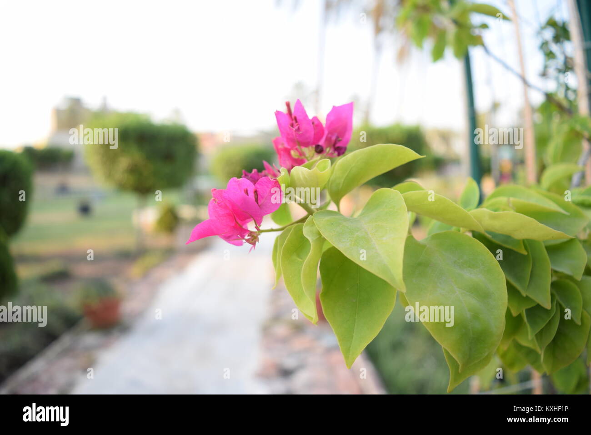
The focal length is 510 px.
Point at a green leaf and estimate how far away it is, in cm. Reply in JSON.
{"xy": [460, 290], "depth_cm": 24.4}
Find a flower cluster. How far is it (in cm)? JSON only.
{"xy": [265, 181], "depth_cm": 24.9}
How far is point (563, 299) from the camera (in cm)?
27.0
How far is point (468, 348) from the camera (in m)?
0.242
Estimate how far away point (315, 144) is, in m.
0.266
